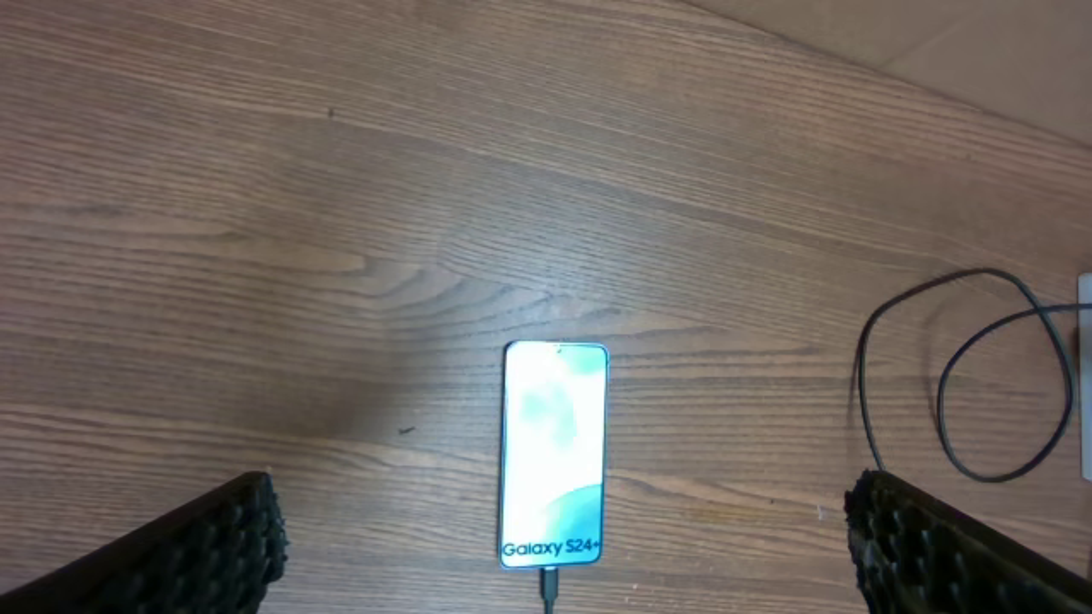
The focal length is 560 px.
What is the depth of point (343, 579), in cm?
35.9
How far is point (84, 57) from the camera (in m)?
0.333
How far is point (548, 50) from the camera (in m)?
0.411
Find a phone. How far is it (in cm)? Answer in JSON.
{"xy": [555, 372], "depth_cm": 39.2}
